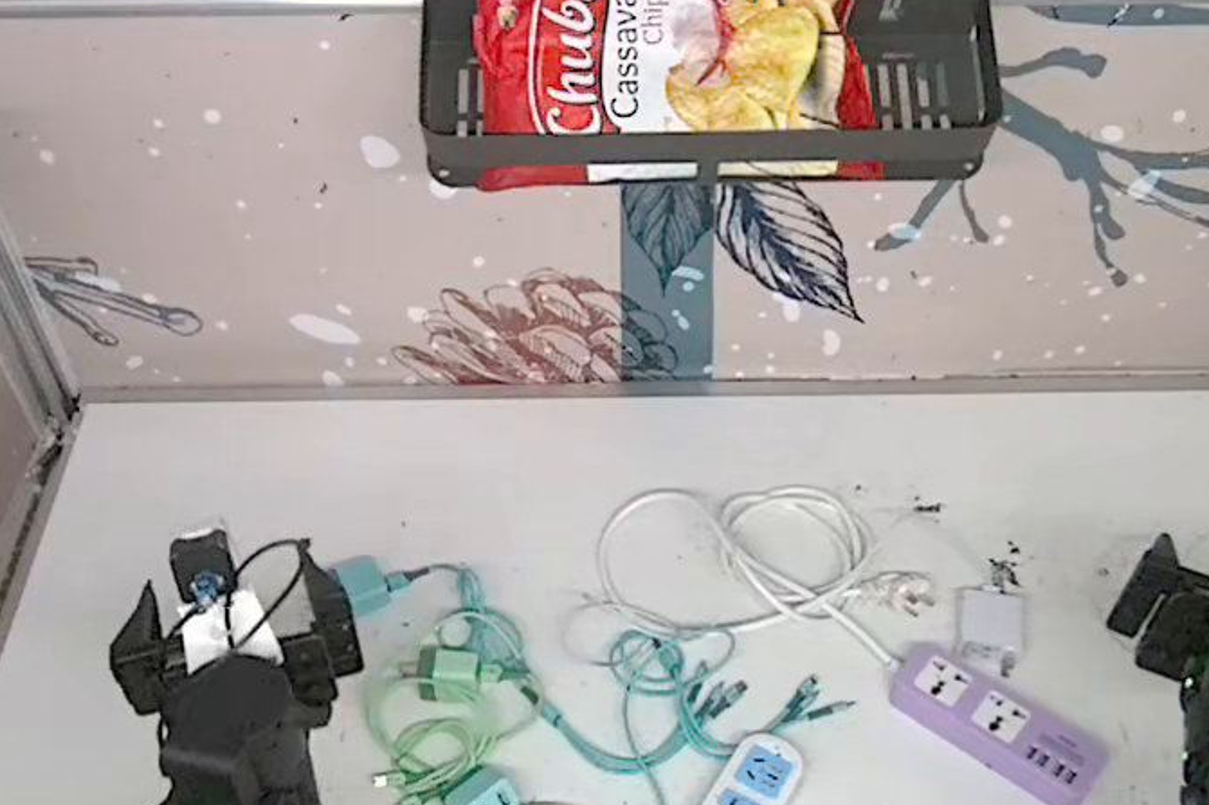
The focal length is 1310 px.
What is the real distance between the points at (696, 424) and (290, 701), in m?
0.707
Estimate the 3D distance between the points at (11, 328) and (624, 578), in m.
0.611
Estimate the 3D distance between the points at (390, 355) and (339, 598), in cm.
52.2
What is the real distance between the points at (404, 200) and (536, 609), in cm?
37.9
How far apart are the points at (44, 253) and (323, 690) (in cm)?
60.4
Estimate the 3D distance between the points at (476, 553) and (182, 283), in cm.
38.1
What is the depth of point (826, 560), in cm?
111.6
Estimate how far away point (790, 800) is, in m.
0.948
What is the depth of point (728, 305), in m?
1.237
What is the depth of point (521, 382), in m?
1.287
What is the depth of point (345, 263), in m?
1.200
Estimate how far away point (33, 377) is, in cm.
124.0
